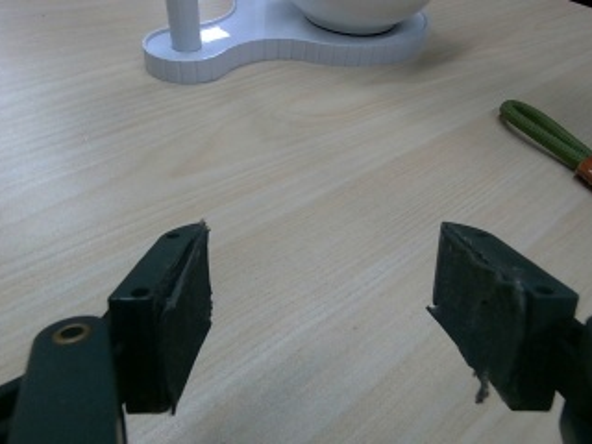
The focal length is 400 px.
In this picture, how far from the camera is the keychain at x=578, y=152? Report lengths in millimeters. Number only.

230

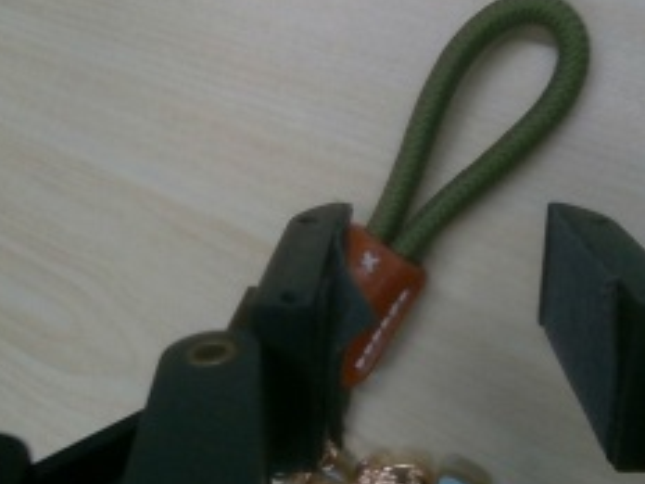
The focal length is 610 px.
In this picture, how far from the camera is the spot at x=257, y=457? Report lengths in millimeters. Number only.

56

